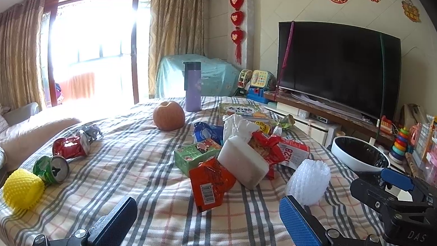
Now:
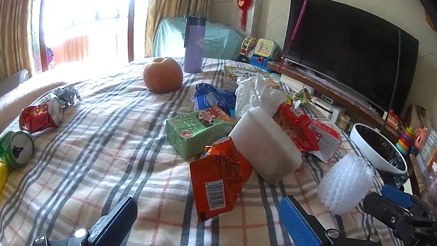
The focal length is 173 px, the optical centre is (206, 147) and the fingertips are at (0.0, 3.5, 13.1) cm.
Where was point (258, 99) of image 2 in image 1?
[236, 130]
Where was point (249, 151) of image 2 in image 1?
[231, 166]
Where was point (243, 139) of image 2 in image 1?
[226, 159]
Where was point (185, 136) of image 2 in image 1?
[187, 160]
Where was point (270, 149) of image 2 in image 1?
[244, 164]
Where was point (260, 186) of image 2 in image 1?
[242, 191]
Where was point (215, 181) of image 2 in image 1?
[206, 184]
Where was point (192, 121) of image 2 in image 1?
[192, 150]
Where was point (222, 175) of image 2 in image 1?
[210, 180]
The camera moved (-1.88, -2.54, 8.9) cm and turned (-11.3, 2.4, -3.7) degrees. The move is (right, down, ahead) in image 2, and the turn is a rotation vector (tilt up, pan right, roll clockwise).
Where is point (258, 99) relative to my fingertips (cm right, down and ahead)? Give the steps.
Same point in image 1: (236, 130)
Lens distortion: too large to triangulate
Depth ≈ 20.0 cm
Right of the camera ≈ 6.3 cm
Down from the camera ≈ -5.9 cm
From the fingertips = (right, down, depth) - fingertips = (6.3, -5.9, 20.0) - (0.0, 3.5, 13.1) = (6.3, -9.4, 6.9) cm
Between the fingers? no
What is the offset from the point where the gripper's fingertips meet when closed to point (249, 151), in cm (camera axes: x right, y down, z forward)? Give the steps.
Same point in image 1: (231, 166)
Lens distortion: small
Corrected for the turn = (231, 166) rotated by (11.3, -2.4, 3.7) degrees = (223, 133)
Shift in x = 223 - 249 = -26 px
Pixels from centre = 223 - 206 = 17 px
Depth = (focal length × move right - pixels from centre × move ahead) / shift = (173 × (-1.88) - 17 × 8.9) / (-26) = (-325.24 - 151.3) / (-26) = -476.54 / (-26) = 18.3 cm
Right of the camera = (x - centre x) × depth / focal length = (249 - 206) × 18.3 / 173 = 4.5 cm
Down from the camera = (y - centre y) × depth / focal length = (151 - 147) × 18.3 / 173 = 0.4 cm
From the fingertips = (right, down, depth) - fingertips = (4.5, 0.4, 18.3) - (0.0, 3.5, 13.1) = (4.5, -3.1, 5.2) cm
Between the fingers? no
